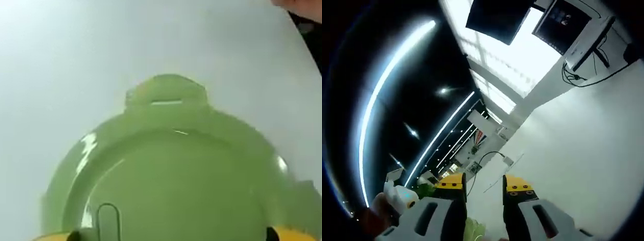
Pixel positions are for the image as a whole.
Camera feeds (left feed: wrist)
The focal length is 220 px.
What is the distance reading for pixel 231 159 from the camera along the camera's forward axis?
0.405 feet

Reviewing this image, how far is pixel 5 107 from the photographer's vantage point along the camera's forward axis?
23.4cm

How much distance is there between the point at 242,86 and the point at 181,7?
0.482 ft

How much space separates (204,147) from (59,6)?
0.338 m

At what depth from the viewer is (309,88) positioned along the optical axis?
0.735 ft

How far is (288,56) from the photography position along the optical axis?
0.243 m

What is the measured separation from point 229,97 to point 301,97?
92 millimetres

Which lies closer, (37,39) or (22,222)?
(22,222)

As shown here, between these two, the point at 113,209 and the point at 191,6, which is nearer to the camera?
the point at 113,209

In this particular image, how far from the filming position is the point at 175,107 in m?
0.134

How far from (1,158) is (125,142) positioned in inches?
7.37

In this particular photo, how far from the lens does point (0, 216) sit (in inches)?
7.09

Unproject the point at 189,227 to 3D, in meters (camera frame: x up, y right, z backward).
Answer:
(-0.059, 0.015, -0.111)

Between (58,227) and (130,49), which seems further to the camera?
(130,49)

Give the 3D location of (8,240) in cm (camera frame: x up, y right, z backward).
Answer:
(-12.4, -16.9, -17.0)

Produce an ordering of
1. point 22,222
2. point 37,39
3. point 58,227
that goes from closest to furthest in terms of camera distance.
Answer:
point 58,227, point 22,222, point 37,39

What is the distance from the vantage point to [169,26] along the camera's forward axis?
26.6cm

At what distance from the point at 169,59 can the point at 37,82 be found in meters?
0.166

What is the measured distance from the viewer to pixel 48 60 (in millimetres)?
257

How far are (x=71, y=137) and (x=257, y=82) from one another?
0.686ft

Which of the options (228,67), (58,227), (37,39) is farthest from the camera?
(37,39)

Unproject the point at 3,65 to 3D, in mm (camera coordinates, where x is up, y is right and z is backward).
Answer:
(90, -237, -264)

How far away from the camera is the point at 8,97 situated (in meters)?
0.239
